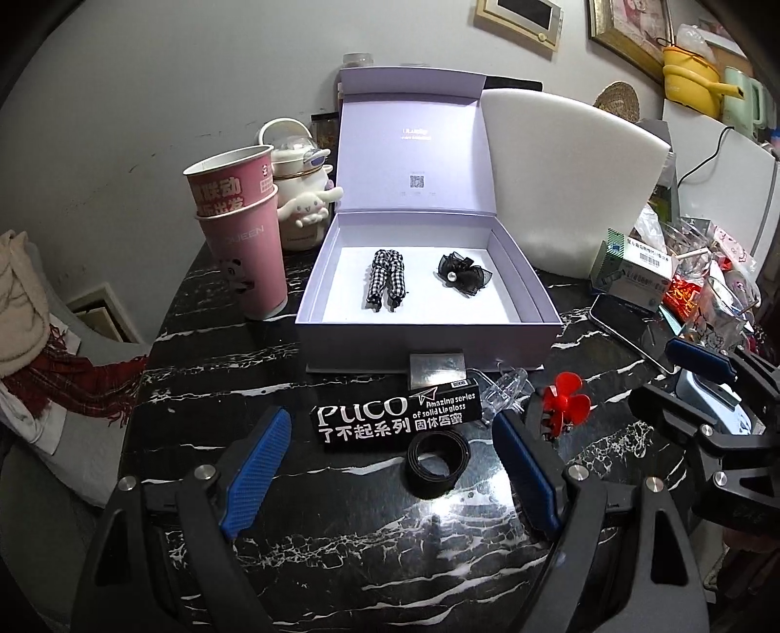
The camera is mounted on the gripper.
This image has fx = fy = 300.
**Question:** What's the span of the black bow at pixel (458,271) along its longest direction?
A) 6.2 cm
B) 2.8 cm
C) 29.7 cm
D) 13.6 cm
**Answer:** A

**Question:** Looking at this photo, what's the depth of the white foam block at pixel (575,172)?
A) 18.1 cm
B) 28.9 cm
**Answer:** B

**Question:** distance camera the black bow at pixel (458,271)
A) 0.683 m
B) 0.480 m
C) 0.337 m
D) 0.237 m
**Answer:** C

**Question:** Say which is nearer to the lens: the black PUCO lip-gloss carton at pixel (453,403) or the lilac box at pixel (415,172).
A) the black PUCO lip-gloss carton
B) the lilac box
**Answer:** A

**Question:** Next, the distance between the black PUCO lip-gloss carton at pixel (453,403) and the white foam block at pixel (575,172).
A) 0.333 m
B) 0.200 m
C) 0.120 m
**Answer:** A

